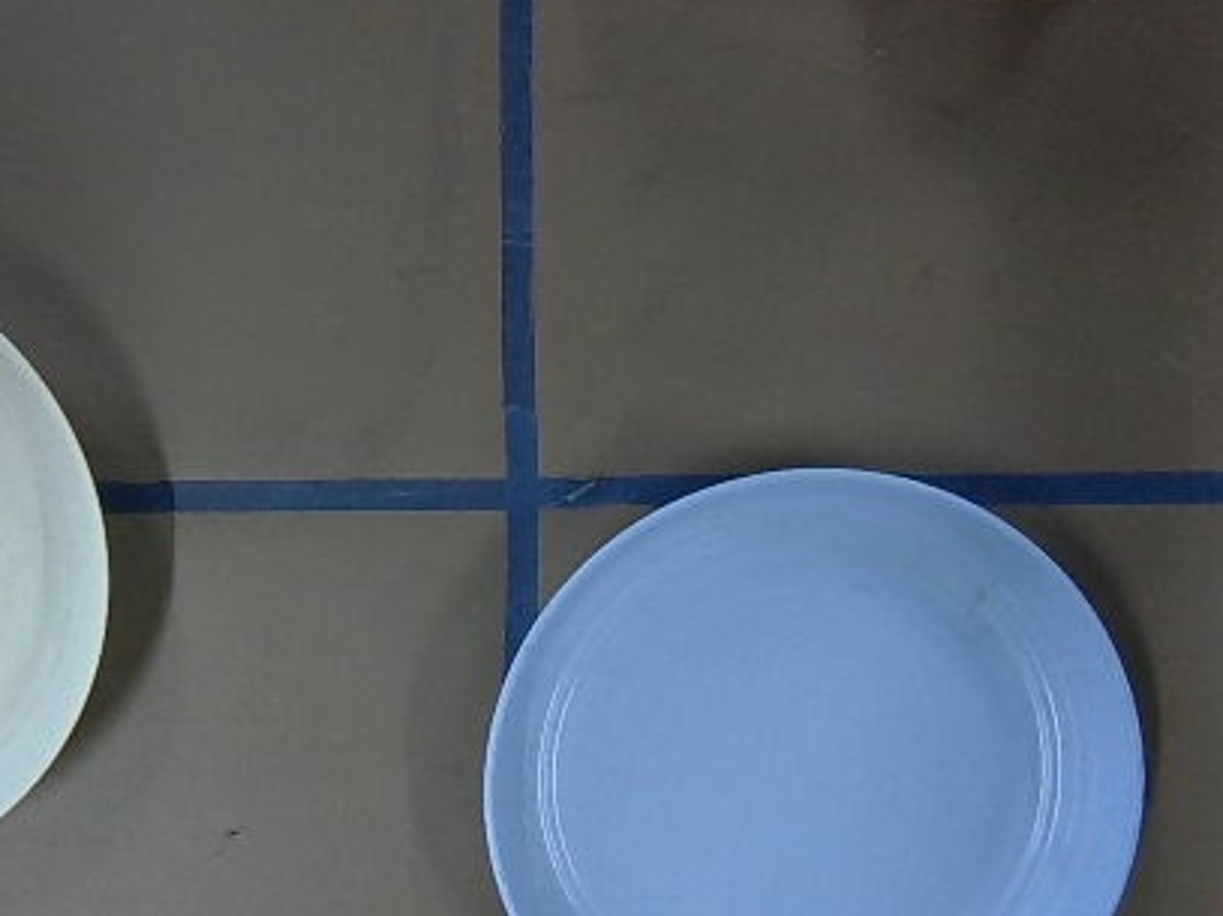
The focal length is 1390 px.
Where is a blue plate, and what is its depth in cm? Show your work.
Location: (815, 773)
Endpoints: (485, 789), (1140, 789)
Size in pixels = 1140 - 485 = 655 px
Real size ≈ 20.3 cm
Depth = focal length * real size / size in pixels = 1390 * 20.3 / 655 = 43.1 cm
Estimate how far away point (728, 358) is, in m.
0.438
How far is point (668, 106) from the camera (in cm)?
42.9
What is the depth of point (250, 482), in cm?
44.4
